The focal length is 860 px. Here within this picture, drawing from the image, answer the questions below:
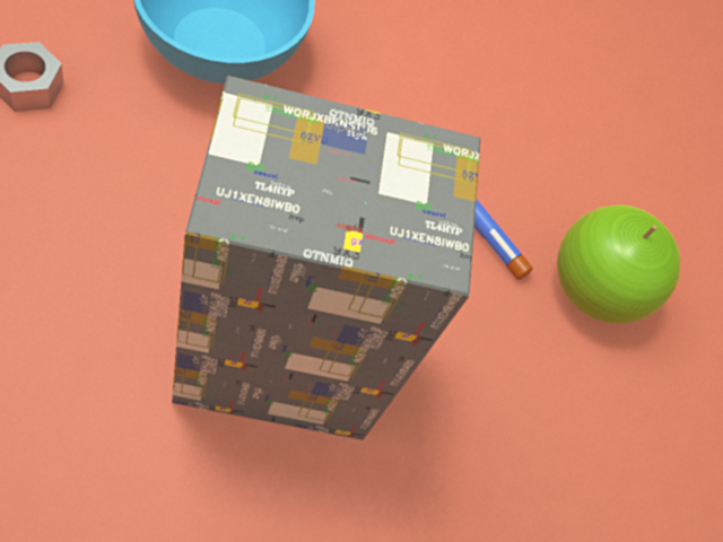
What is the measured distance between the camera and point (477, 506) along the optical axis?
16.40 inches

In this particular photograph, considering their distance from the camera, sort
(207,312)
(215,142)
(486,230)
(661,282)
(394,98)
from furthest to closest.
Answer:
1. (394,98)
2. (486,230)
3. (661,282)
4. (207,312)
5. (215,142)

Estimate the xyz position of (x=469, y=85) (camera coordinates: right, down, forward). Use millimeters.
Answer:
(68, -117, 543)

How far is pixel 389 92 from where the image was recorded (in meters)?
0.526

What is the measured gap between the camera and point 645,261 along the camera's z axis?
43.5cm

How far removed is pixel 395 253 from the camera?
0.282 m

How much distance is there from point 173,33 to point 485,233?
21.6cm

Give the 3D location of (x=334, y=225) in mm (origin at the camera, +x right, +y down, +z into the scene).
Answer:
(-9, -15, 282)

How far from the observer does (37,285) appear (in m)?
0.421

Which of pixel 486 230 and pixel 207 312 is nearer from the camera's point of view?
pixel 207 312

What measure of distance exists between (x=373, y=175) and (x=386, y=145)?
14mm

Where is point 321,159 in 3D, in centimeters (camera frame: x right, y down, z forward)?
(-1.4, -3.8, 29.3)

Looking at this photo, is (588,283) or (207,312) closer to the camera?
(207,312)

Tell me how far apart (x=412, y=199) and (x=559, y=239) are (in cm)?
23.1

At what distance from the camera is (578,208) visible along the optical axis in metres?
0.516

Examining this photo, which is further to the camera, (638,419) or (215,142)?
(638,419)

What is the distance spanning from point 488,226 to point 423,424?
0.396 feet

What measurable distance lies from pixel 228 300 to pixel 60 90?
235 millimetres

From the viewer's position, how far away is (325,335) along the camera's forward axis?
0.321m

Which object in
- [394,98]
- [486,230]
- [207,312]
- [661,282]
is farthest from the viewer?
[394,98]

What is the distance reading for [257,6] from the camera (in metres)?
0.521

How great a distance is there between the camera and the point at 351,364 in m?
0.340
